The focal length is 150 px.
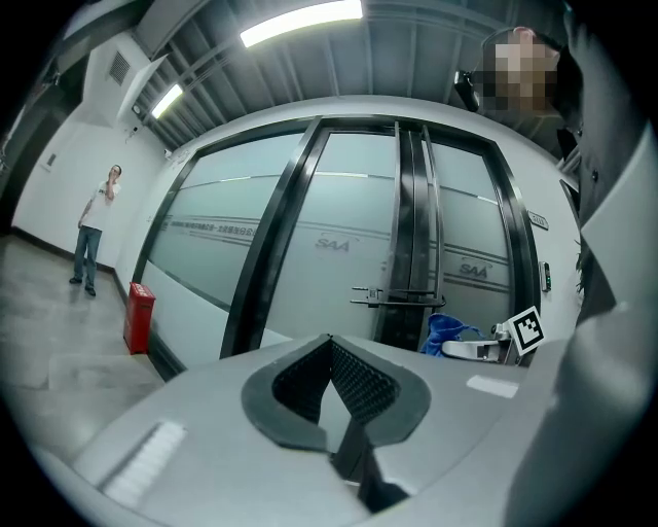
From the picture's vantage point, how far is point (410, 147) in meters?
1.002

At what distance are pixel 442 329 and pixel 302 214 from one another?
37.17 inches

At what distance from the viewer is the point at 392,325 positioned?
697 millimetres

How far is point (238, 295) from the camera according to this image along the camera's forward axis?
0.790 m

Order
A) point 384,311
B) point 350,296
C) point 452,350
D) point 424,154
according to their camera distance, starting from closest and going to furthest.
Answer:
point 452,350, point 384,311, point 350,296, point 424,154

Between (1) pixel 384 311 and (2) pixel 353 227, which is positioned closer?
(1) pixel 384 311

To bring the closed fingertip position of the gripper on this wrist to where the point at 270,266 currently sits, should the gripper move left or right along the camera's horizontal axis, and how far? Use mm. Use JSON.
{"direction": "left", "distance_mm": 357}

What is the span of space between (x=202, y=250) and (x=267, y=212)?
0.767 m

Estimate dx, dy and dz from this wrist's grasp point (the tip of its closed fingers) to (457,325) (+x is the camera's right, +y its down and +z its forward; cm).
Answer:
(22.6, 6.2, 11.6)

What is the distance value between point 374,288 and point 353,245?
0.273 m

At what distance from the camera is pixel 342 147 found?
1.119m

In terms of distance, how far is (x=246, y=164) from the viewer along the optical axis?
53.22 inches

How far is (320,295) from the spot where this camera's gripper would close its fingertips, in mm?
717

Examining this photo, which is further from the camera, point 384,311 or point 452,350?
point 384,311

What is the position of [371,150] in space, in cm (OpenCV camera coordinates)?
(33.7, -89.0, 105.6)

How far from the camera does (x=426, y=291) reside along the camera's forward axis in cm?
66.9

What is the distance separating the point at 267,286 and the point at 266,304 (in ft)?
0.332

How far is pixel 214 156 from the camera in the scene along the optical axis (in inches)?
64.09

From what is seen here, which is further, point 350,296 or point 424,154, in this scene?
point 424,154

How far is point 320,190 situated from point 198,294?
1.213 m

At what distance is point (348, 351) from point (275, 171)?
1.484m

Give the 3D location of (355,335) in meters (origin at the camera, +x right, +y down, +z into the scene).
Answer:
(0.130, 0.361, 0.728)

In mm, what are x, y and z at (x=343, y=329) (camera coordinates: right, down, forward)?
(74, 339, 744)

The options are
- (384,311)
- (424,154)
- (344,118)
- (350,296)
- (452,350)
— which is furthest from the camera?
(344,118)

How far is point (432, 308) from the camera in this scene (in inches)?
24.91

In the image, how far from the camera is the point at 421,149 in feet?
3.234

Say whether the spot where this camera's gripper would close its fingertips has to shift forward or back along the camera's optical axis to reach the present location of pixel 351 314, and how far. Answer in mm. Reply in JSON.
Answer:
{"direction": "forward", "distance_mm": 650}
